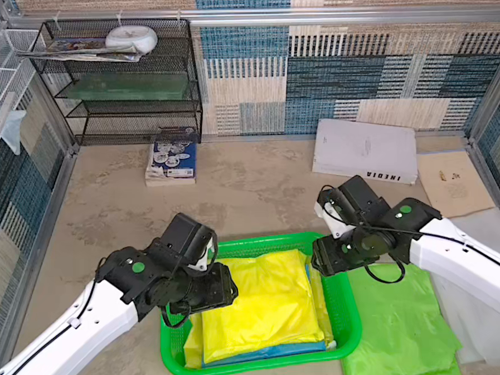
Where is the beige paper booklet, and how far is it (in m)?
(451, 182), 1.113 m
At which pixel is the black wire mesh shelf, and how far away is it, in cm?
(131, 78), 108.5 cm
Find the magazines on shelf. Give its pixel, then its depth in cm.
(90, 48), 94.5 cm
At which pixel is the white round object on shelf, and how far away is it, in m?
(144, 39), 0.902 m
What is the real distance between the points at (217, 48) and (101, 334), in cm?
76.1
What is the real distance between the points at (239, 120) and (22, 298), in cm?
70.8
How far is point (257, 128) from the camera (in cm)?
124.4
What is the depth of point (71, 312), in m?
0.48
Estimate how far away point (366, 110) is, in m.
1.21
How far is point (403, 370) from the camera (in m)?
0.81
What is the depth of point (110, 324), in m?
0.47
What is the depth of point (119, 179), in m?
1.14
